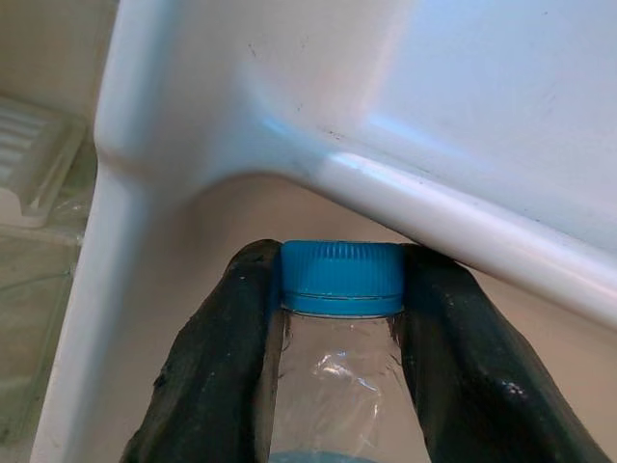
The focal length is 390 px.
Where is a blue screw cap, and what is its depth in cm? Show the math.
Pixel: (342, 280)
Edges: (343, 241), (343, 316)
Size in the image = 316 − 241 = 75 px
Actual size ≈ 1.7 cm
Distance from the camera = focal length × actual size ÷ size in the image = 390 × 1.7 ÷ 75 = 8.8 cm
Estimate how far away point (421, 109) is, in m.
0.104
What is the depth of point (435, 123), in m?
0.105
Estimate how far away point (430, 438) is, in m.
0.073
